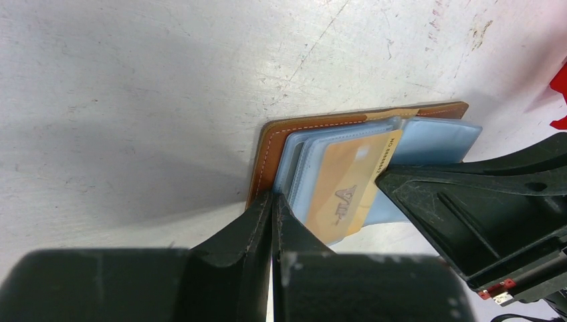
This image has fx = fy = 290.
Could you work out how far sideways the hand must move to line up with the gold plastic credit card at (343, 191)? 4.1cm to the right
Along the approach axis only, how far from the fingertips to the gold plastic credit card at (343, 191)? approximately 1.3cm
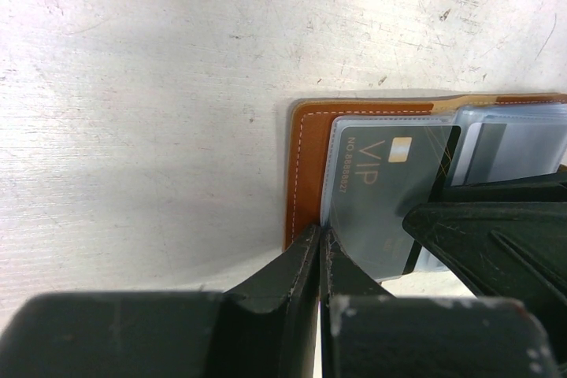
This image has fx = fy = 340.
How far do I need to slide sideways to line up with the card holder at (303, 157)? 0.6cm to the left
